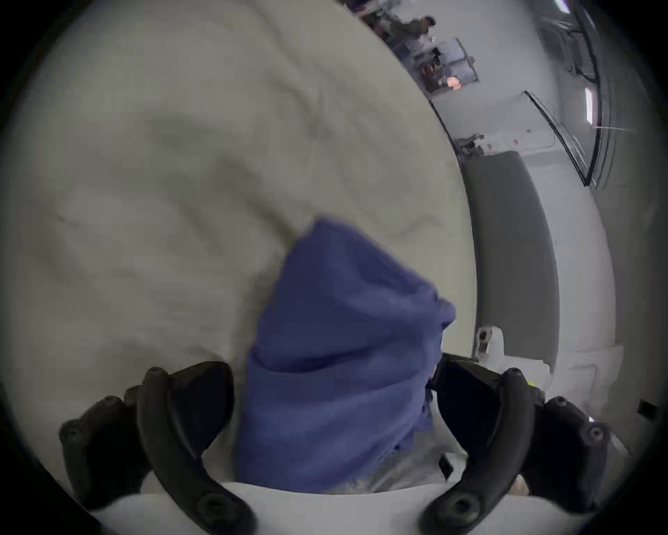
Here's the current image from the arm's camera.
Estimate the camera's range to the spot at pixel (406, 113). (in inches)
14.6 inches.
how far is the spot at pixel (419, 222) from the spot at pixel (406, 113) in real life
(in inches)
12.6 inches.
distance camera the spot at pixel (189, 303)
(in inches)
3.1 inches.
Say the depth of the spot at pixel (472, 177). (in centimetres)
107.5 centimetres.
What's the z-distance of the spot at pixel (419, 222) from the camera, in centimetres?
29.6 centimetres.
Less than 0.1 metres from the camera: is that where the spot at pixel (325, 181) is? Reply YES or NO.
NO.
